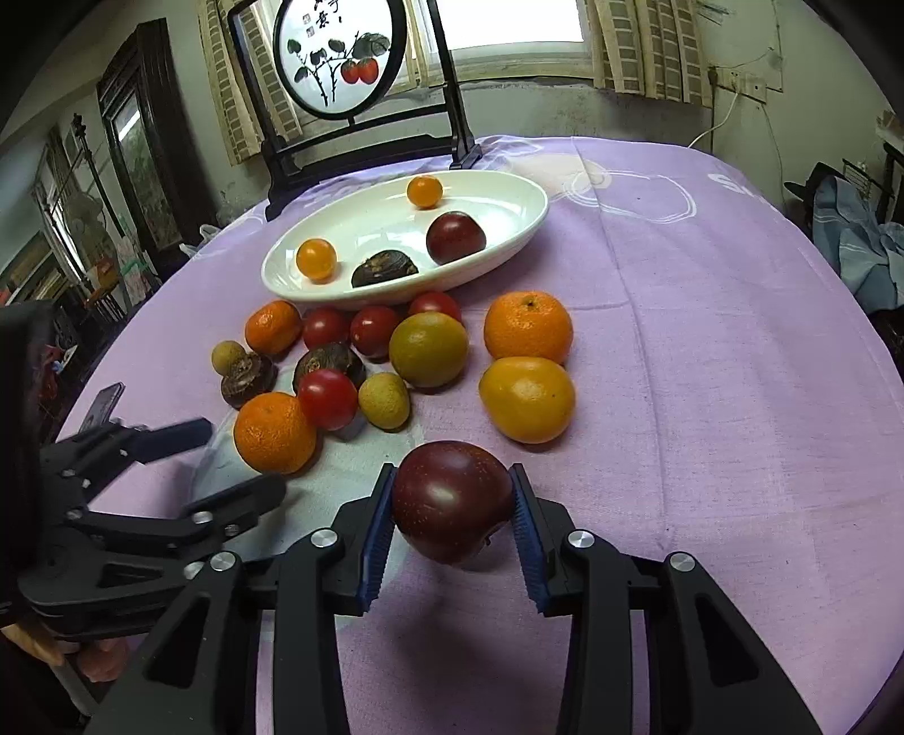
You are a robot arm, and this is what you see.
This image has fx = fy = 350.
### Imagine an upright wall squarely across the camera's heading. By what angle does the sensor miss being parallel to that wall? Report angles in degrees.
46

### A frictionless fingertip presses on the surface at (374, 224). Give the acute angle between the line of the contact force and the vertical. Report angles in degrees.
7

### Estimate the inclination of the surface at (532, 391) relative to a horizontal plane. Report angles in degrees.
18

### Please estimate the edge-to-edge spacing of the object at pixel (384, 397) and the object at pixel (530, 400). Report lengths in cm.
3.7

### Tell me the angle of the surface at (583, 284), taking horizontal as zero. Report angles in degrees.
0

